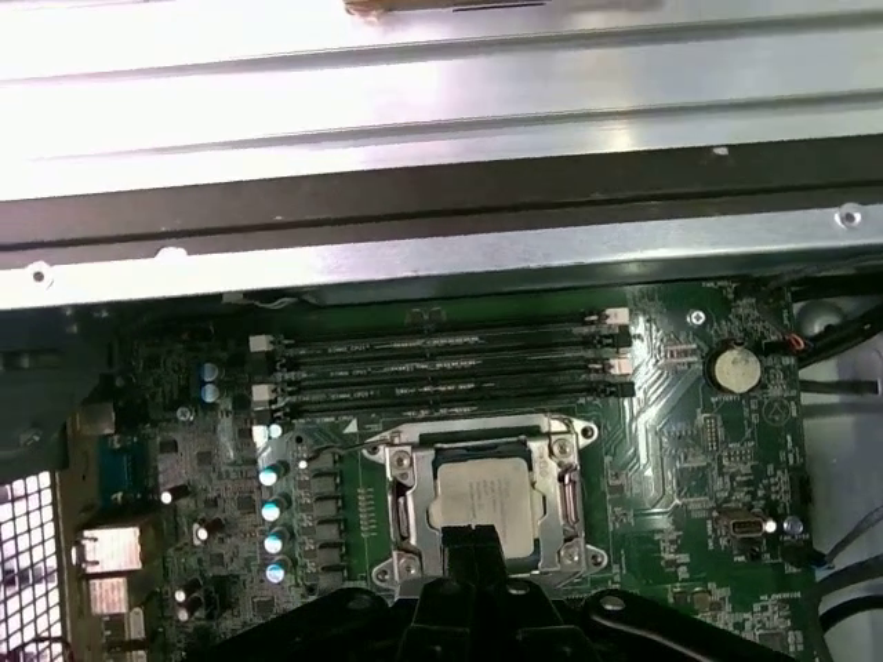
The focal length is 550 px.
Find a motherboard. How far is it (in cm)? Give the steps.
Location: (298, 442)
Endpoints: (104, 481), (805, 470)
Apparent size = sqrt((805 - 104)^2 + (481 - 470)^2) = 701 px
Physical size ≈ 30.5 cm
Distance = focal length * physical size / apparent size = 550 * 30.5 / 701 = 23.9 cm
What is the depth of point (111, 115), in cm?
26.5
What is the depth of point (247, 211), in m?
0.091
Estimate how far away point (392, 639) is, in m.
0.104
